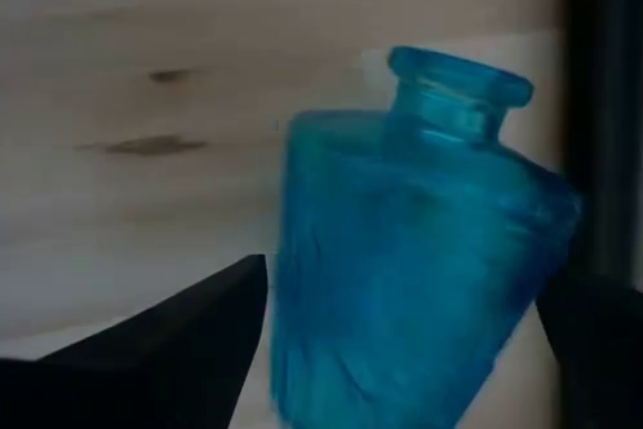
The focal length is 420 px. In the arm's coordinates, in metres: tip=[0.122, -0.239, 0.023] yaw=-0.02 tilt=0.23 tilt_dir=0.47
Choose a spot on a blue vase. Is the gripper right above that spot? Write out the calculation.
Blue vase: pixel (415, 244)
Where the gripper would land: (405, 270)
Offset right in the image ≈ -0.001 m
Offset up in the image ≈ 0.010 m
Image right, in the arm's axes = (cos(yaw), sin(yaw)) = (cos(-0.02), sin(-0.02)) = (1.000, -0.020)
Image up, in the arm's axes = (-sin(yaw), cos(yaw)) = (0.020, 1.000)
Move = offset right × image right + offset up × image up = -0.001 × (1.000, -0.020) + 0.010 × (0.020, 1.000) = (-0.001, 0.010) m
Target = tip + move = (0.122, -0.239) + (-0.001, 0.010) = (0.121, -0.229) m
Length of the move = √((-0.001)² + 0.010²) = 0.010 m
Lined up (within 0.02 m)? 0.010 < 0.02, so yes
